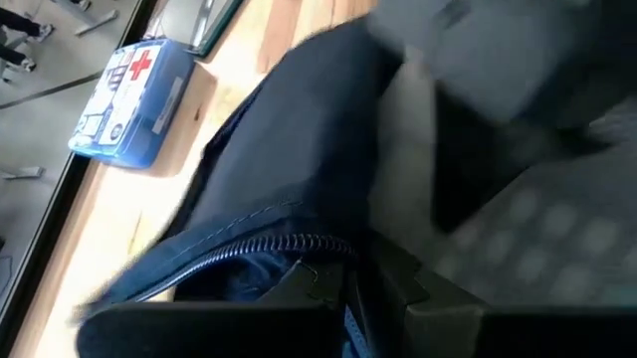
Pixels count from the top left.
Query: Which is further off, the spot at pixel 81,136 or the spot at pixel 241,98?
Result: the spot at pixel 81,136
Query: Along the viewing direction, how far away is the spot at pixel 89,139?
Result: ~38.4 centimetres
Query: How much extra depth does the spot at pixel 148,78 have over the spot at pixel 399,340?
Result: ~30.8 centimetres
